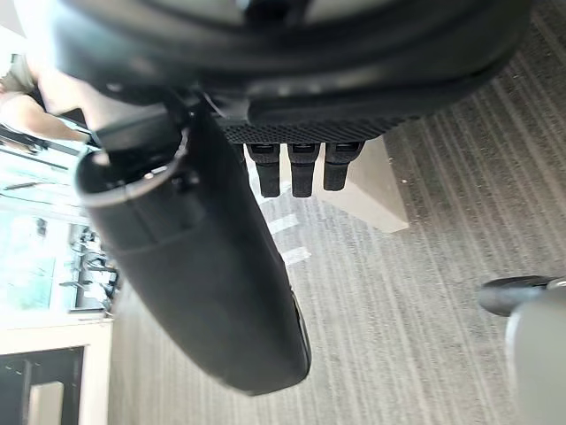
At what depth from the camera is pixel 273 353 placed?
73 mm

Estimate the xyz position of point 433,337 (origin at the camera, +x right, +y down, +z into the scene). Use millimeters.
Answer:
(325, 270, 598)

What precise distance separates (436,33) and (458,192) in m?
0.683

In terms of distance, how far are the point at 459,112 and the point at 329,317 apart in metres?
0.624

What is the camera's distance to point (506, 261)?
1.782 ft

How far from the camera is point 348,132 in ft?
0.277

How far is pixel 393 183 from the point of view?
66.8cm

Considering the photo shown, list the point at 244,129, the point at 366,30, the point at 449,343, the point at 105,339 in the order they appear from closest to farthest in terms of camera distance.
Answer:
1. the point at 366,30
2. the point at 244,129
3. the point at 449,343
4. the point at 105,339

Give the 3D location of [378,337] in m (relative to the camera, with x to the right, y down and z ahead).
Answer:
(0.225, 0.303, 0.672)

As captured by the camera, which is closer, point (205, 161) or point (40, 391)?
point (205, 161)

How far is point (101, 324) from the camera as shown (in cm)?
136.3

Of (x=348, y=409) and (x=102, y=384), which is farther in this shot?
(x=102, y=384)

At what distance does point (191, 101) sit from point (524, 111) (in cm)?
76.2

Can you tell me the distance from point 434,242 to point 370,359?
33.1 cm

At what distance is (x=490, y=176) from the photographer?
23.06 inches

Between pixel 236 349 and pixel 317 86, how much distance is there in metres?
0.064

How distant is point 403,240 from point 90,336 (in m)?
1.492

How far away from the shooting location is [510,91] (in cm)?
58.8

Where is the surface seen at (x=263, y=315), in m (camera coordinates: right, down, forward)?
(-0.006, 0.025, 0.067)

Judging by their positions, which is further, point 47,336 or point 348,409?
point 47,336

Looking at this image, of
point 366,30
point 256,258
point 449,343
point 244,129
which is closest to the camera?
point 366,30

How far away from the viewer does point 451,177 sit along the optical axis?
0.632 m

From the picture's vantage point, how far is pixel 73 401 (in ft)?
3.761
